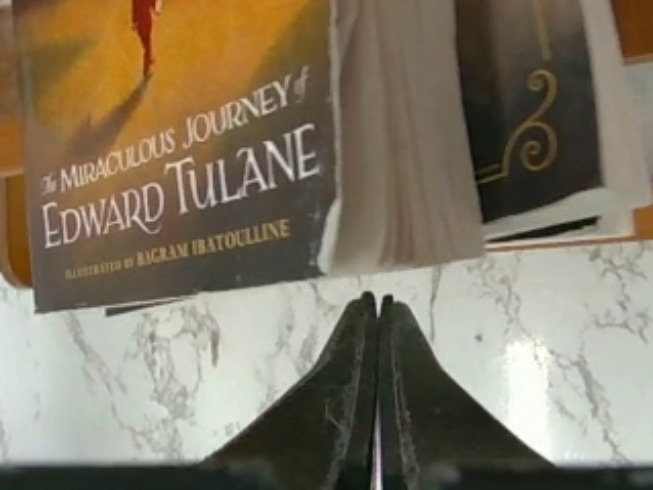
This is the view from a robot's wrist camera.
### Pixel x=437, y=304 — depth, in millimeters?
Roughly 387 millimeters

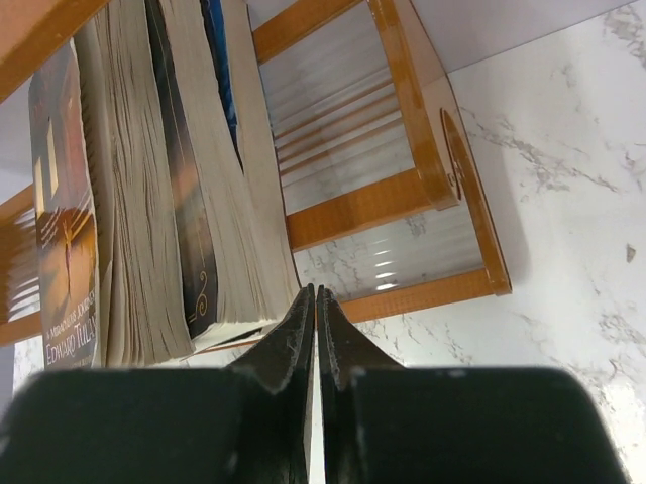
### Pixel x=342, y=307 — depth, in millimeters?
Roughly 344 millimeters

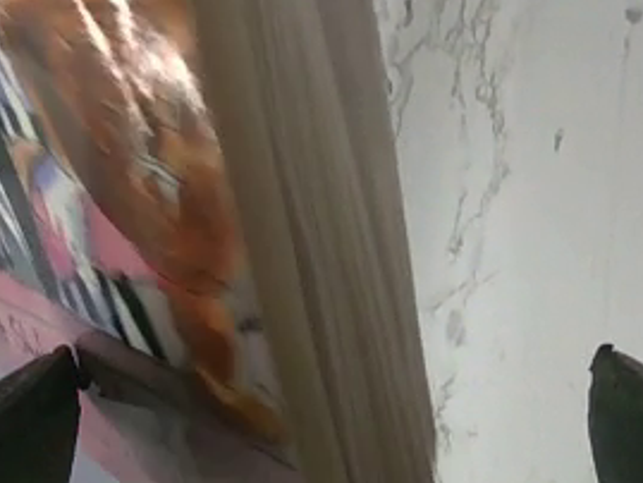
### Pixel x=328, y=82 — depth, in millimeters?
Roughly 94 millimeters

